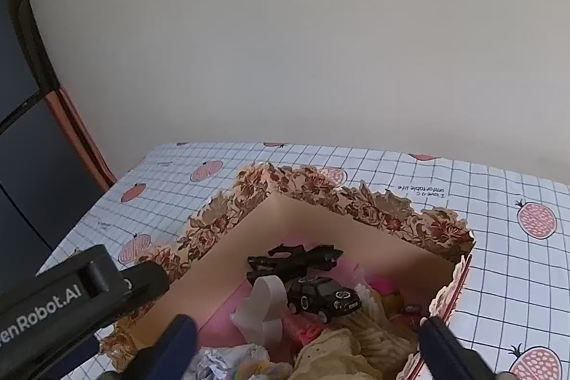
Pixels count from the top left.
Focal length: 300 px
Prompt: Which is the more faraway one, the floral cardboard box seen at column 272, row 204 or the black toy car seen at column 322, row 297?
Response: The more distant is the floral cardboard box.

